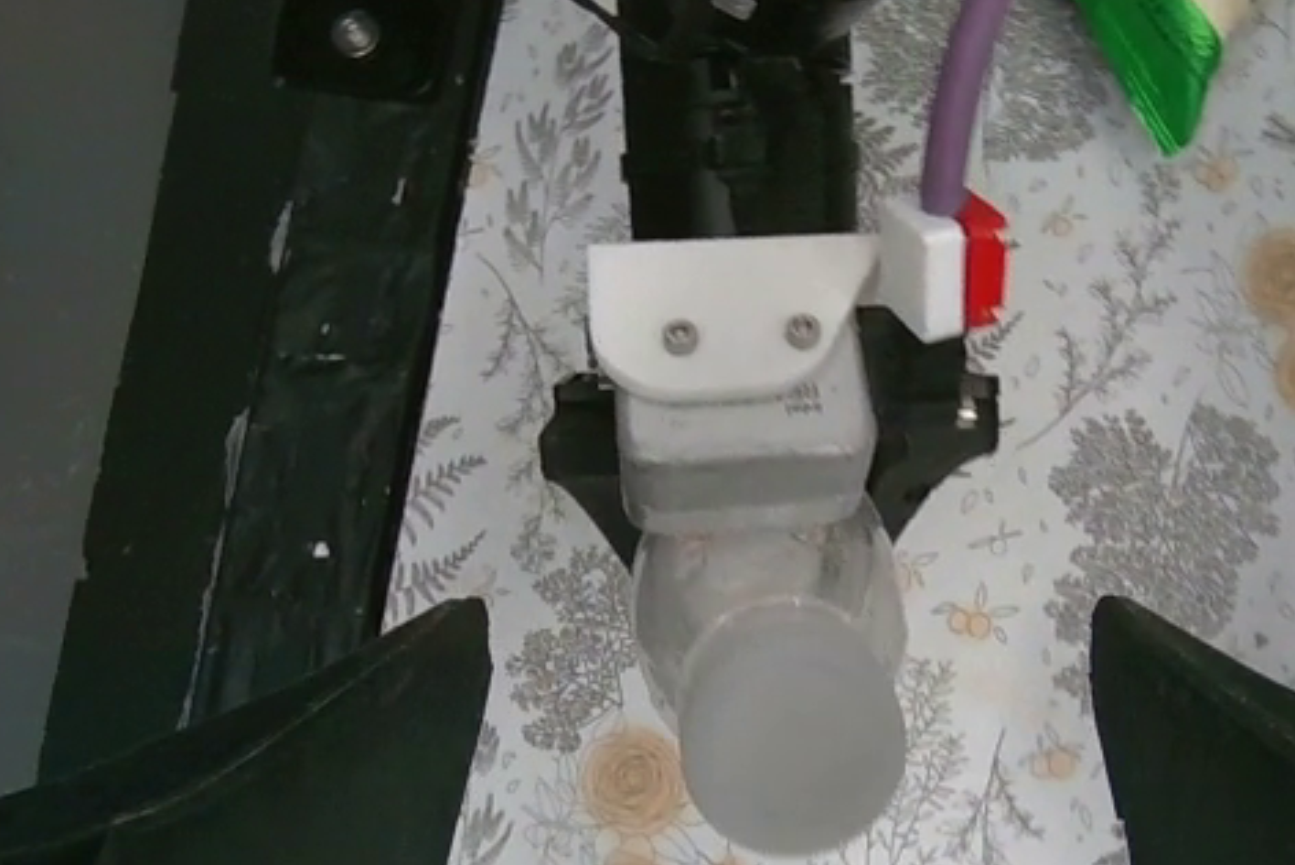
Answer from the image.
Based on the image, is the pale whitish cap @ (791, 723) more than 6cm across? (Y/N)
N
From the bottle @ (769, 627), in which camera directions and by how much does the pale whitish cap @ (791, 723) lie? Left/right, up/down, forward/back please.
right by 0.3cm, down by 1.3cm and back by 0.4cm
